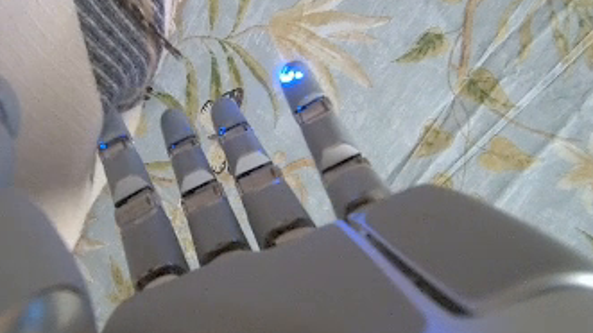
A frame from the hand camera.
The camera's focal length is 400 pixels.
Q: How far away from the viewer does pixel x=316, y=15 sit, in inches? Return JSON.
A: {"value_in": 14.7}
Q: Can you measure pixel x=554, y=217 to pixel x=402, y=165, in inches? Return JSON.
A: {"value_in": 4.7}
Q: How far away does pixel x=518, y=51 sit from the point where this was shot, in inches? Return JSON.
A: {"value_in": 14.6}
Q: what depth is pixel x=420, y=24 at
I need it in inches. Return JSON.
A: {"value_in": 14.6}
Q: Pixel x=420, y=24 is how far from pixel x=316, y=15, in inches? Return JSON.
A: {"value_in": 3.3}
